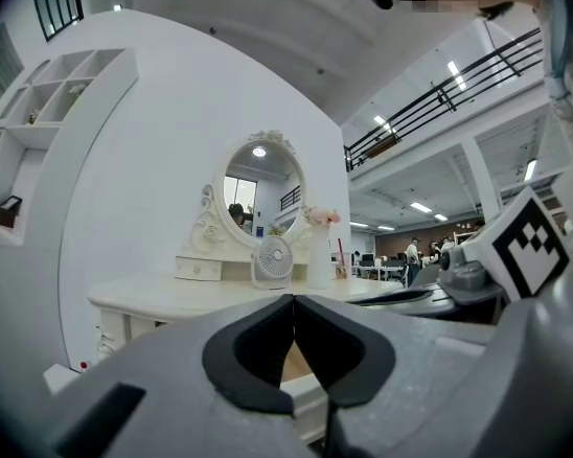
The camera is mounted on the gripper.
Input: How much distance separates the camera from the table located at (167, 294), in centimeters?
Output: 31.6 cm.
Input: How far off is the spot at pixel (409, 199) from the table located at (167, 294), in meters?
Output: 6.155 m.
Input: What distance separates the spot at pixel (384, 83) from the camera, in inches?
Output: 100.9 in.
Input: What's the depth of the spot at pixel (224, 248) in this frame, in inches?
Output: 26.6 in.
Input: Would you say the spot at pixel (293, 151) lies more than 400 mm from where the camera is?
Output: Yes.
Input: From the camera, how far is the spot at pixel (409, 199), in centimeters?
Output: 443.7 cm.
